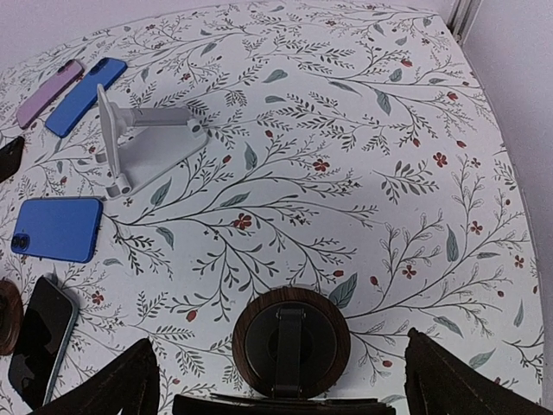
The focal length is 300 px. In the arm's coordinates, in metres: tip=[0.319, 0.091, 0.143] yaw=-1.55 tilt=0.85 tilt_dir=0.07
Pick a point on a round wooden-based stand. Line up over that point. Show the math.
Round wooden-based stand: at (290, 335)
Spot straight below the gripper: (290, 341)
Offset right in the image ≈ 0.000 m
Offset up in the image ≈ 0.005 m
Image right, in the arm's axes = (cos(yaw), sin(yaw)) = (cos(-1.55), sin(-1.55)) = (0.021, -1.000)
Image up, in the arm's axes = (-sin(yaw), cos(yaw)) = (1.000, 0.021)
Move = offset right × image right + offset up × image up = 0.000 × (0.021, -1.000) + 0.005 × (1.000, 0.021) = (0.005, 0.000) m
Target = tip + move = (0.319, 0.091) + (0.005, 0.000) = (0.324, 0.091) m
Distance to move = √(0.005² + 0.000²) = 0.005 m
Lined up before moving (within 0.02 m)? 0.005 < 0.02, so yes
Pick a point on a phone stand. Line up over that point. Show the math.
Phone stand: at (158, 149)
Spot straight below the gripper: (290, 341)
Offset right in the image ≈ -0.135 m
Offset up in the image ≈ 0.187 m
Image right, in the arm's axes = (cos(yaw), sin(yaw)) = (cos(-1.55), sin(-1.55)) = (0.021, -1.000)
Image up, in the arm's axes = (-sin(yaw), cos(yaw)) = (1.000, 0.021)
Move = offset right × image right + offset up × image up = -0.135 × (0.021, -1.000) + 0.187 × (1.000, 0.021) = (0.184, 0.139) m
Target = tip + move = (0.319, 0.091) + (0.184, 0.139) = (0.503, 0.230) m
Distance to move = √(0.184² + 0.139²) = 0.231 m
Lined up before moving (within 0.02 m)? 0.231 ≥ 0.02, so no
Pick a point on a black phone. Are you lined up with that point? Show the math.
Black phone: at (50, 315)
Spot straight below the gripper: (290, 341)
Offset right in the image ≈ -0.242 m
Offset up in the image ≈ 0.003 m
Image right, in the arm's axes = (cos(yaw), sin(yaw)) = (cos(-1.55), sin(-1.55)) = (0.021, -1.000)
Image up, in the arm's axes = (-sin(yaw), cos(yaw)) = (1.000, 0.021)
Move = offset right × image right + offset up × image up = -0.242 × (0.021, -1.000) + 0.003 × (1.000, 0.021) = (-0.002, 0.242) m
Target = tip + move = (0.319, 0.091) + (-0.002, 0.242) = (0.317, 0.333) m
Distance to move = √((-0.002)² + 0.242²) = 0.242 m
Lined up (within 0.02 m)? 0.242 ≥ 0.02, so no
